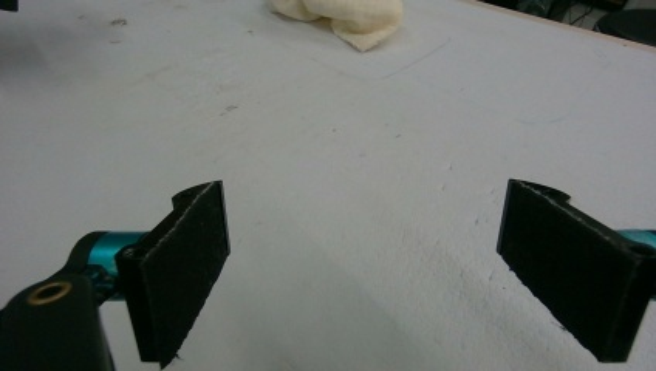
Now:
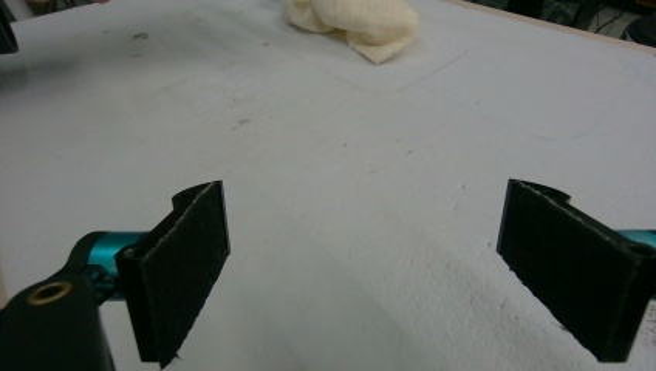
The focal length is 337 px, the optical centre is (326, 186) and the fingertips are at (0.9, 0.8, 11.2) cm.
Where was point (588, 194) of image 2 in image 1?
[567, 173]
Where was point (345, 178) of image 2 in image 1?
[335, 161]
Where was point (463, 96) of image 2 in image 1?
[447, 83]
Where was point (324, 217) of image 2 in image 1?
[315, 199]
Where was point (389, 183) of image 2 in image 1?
[378, 165]
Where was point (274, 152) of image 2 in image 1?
[263, 137]
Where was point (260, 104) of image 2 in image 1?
[247, 90]
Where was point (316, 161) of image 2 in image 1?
[306, 146]
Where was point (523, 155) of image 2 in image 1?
[506, 138]
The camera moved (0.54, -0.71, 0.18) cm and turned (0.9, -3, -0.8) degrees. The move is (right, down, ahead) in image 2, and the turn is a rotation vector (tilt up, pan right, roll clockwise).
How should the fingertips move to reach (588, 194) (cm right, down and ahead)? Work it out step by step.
In image 1: (567, 173)
Lens distortion: small
With the camera's turn undone = (567, 173) rotated by (-0.9, 3, 0.8) degrees = (595, 182)
Disparity in y = 182 − 194 = -12 px
Pixels from centre = 182 − 186 = -4 px
Depth = (focal length × move down − pixels from centre × move ahead) ÷ disparity = (337 × (-0.71) − (-4) × 0.18) ÷ (-12) = (-239.27 − (-0.72)) ÷ (-12) = -238.55 ÷ (-12) = 19.9 cm
Right of the camera ≈ 15.7 cm
Down from the camera ≈ 0.5 cm
Offset = (right, down, depth) − fingertips = (15.7, 0.5, 19.9) − (0.9, 0.8, 11.2) = (14.8, -0.3, 8.7) cm
Is that point where the fingertips would close? no
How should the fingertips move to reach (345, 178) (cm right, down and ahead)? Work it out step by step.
In image 1: (335, 161)
Lens distortion: small, but the parallax is too slight for a reliable depth
Depth ≈ 21.0 cm
Right of the camera = (x − centre x) × depth ÷ focal length = (345 − 326) × 21.0 ÷ 337 = 1.2 cm
Down from the camera = (y − centre y) × depth ÷ focal length = (178 − 186) × 21.0 ÷ 337 = -0.5 cm
Offset = (right, down, depth) − fingertips = (1.2, -0.5, 21.0) − (0.9, 0.8, 11.2) = (0.3, -1.3, 9.8) cm
Is that point where the fingertips would close? no
